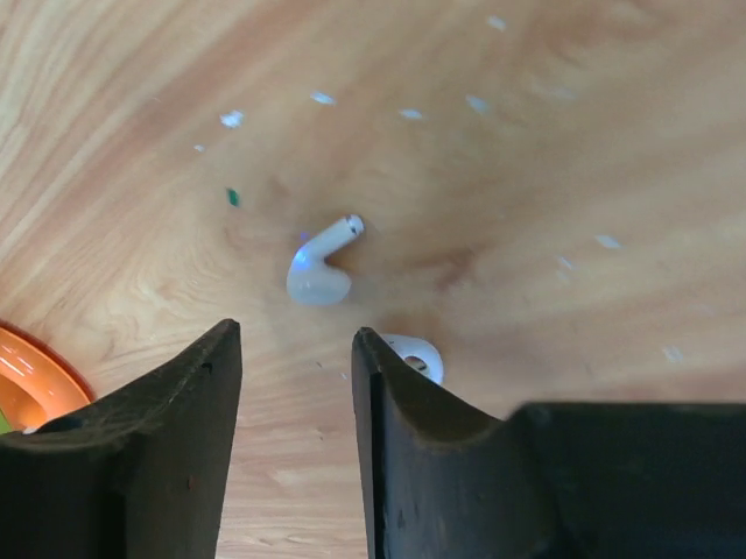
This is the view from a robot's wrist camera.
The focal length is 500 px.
> Advance the TCP 2.5 centimeters along its approach direction: would it remain short of the glossy white earbud @ x=317, y=284?
no
